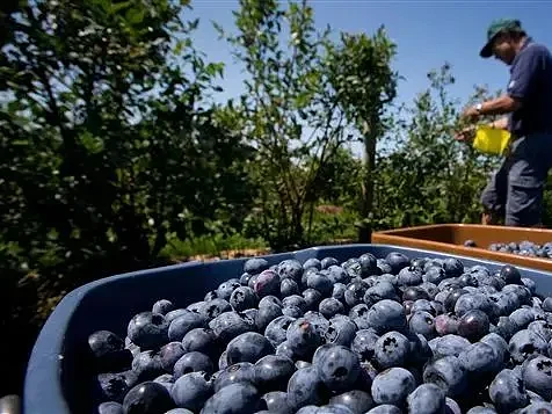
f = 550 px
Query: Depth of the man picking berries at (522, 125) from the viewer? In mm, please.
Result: 3430 mm.
